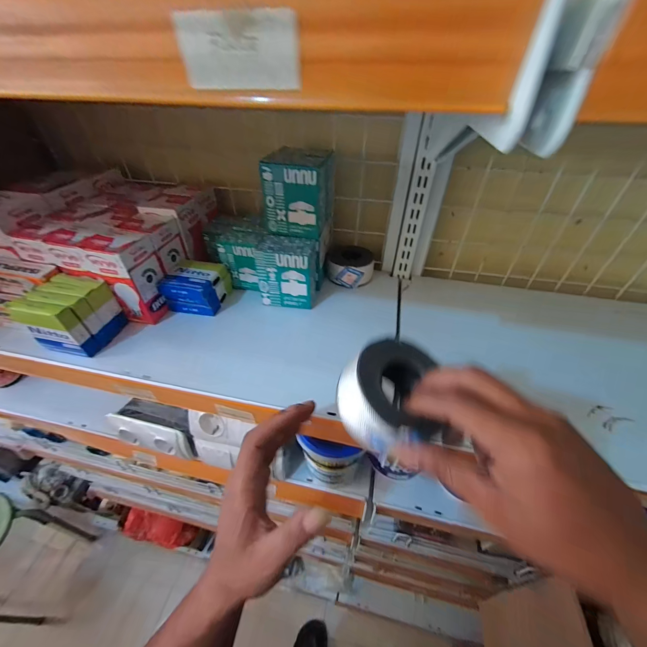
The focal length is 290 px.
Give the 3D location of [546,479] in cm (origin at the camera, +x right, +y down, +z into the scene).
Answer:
(11.3, 7.9, 14.6)

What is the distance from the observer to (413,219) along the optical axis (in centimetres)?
48.3

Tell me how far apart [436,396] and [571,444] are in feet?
0.243

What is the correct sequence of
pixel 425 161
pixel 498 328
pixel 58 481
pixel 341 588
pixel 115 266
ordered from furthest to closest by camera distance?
pixel 58 481
pixel 341 588
pixel 498 328
pixel 425 161
pixel 115 266

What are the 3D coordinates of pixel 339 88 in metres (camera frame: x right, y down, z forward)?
(0.008, -0.111, 0.136)

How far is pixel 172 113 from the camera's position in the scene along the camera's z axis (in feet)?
1.591

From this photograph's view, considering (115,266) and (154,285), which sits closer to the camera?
(115,266)

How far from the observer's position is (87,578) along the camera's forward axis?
4.505 ft

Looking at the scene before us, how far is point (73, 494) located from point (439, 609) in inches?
61.94

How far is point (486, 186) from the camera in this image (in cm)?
45.4

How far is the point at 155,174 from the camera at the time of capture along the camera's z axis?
1.907ft

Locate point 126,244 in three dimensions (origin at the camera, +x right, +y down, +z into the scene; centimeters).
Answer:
(-26.2, -10.5, 38.2)

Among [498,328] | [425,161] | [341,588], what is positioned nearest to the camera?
[425,161]

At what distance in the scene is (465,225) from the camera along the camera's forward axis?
50.5 centimetres

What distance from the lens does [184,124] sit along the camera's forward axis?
1.611ft

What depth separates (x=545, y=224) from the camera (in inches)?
18.84

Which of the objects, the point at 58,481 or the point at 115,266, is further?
the point at 58,481

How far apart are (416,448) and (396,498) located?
13.65 inches

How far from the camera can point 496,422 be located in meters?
0.164

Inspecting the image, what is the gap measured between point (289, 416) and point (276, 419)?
14 millimetres

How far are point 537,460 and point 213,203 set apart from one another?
1.963 ft

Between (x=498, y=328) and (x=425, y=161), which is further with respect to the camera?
(x=498, y=328)

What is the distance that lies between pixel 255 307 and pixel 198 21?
1.250ft
